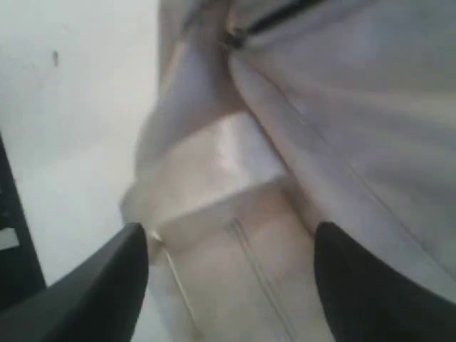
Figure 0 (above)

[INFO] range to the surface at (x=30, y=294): 27.5 centimetres
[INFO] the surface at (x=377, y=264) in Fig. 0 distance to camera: 8.9 centimetres
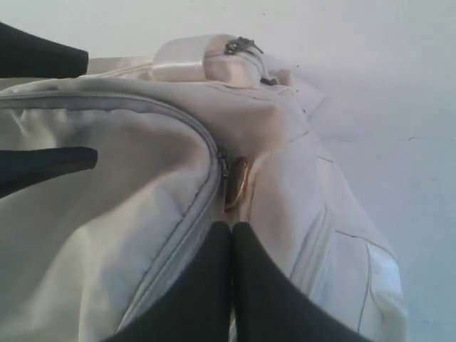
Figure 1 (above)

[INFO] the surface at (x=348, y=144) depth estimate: 30.7 centimetres
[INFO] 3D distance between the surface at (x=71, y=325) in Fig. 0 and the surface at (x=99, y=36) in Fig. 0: 29.2 centimetres
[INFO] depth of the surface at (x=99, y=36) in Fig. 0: 30.9 centimetres
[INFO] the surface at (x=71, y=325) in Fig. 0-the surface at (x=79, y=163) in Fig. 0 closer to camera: the surface at (x=71, y=325) in Fig. 0
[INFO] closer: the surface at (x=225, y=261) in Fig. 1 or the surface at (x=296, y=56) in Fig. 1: the surface at (x=225, y=261) in Fig. 1
